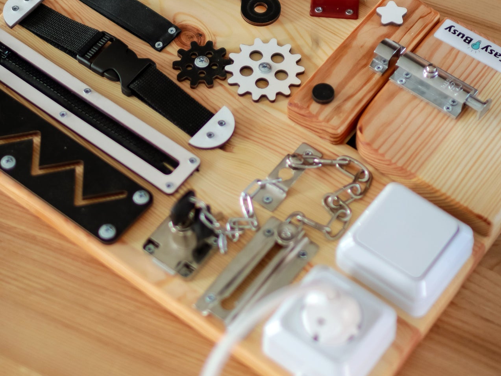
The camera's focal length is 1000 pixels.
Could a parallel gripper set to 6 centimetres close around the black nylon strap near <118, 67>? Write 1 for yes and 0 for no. 1
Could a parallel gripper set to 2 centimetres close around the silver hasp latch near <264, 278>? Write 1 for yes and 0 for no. 0
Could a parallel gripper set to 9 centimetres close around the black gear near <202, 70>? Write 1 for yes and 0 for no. 1
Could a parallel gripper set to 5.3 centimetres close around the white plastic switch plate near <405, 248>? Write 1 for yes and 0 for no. 0
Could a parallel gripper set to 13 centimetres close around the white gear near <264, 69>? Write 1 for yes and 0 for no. 1
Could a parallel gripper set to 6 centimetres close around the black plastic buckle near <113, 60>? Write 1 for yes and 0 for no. 1
